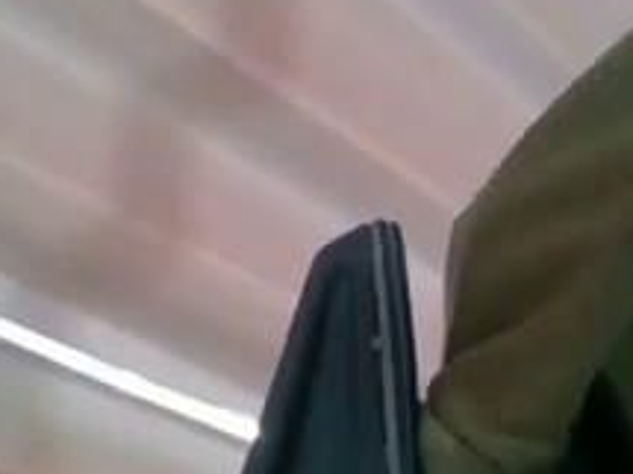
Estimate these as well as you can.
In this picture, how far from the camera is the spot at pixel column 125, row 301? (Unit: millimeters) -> In this image, the depth of the spot at pixel column 125, row 301 is roughly 696 millimeters.
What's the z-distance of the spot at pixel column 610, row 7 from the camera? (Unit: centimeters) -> The z-distance from the camera to the spot at pixel column 610, row 7 is 88.1 centimeters.
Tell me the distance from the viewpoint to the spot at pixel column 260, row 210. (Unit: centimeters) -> The spot at pixel column 260, row 210 appears at a camera distance of 74.0 centimeters.
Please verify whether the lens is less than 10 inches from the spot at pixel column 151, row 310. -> no
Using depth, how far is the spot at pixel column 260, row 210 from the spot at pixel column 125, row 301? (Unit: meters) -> distance from the spot at pixel column 260, row 210 to the spot at pixel column 125, row 301 is roughly 0.125 meters
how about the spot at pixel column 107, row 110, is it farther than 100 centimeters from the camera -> no
